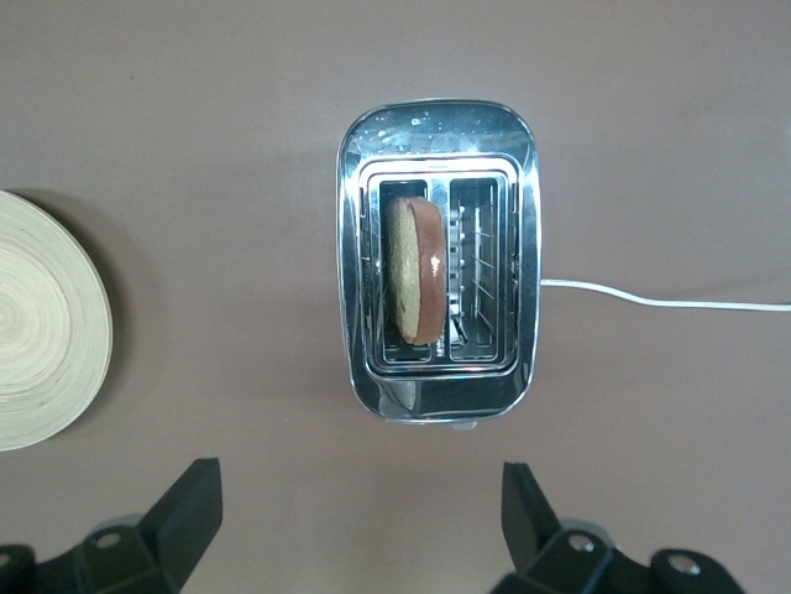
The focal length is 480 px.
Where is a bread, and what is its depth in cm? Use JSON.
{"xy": [415, 235], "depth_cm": 31.8}
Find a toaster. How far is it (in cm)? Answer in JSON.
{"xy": [462, 155], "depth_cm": 34.7}
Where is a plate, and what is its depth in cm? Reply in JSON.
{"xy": [56, 321], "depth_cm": 54.5}
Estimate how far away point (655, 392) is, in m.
0.57
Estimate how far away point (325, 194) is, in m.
0.53
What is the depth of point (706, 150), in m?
0.52
